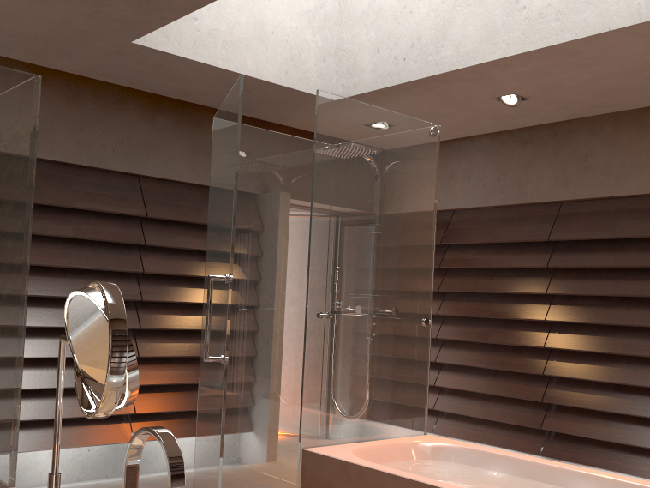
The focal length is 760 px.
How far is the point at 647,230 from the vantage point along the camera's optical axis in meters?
4.88

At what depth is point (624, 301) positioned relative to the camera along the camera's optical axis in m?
5.01

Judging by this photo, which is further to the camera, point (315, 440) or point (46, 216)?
point (46, 216)

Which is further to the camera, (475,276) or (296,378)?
(475,276)

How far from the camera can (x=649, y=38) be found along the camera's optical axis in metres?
3.62

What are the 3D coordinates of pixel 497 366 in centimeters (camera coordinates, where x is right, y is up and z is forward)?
(128, -91, 562)

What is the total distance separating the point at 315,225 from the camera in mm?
3626

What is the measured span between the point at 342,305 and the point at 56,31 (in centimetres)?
202

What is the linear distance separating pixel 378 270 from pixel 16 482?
2.70 meters

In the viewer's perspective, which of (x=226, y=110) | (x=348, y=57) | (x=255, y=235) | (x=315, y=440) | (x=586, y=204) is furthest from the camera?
(x=586, y=204)

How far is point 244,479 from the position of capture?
14.4 ft

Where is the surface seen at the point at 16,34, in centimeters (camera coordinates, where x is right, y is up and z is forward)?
(-161, 109, 399)

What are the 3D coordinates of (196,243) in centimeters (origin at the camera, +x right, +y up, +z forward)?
(-92, 1, 541)

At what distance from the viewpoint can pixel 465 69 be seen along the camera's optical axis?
4204 mm

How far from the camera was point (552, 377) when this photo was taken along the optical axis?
17.6ft

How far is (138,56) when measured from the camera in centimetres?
425

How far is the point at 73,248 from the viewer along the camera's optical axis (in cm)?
486

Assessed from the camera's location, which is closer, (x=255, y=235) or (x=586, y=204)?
(x=255, y=235)

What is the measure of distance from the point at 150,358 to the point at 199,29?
88.5 inches

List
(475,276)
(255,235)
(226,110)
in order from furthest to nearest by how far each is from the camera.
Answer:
(475,276) > (255,235) > (226,110)

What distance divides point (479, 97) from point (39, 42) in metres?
2.57

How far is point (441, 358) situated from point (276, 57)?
2743 millimetres

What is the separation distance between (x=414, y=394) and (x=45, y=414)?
2.30 meters
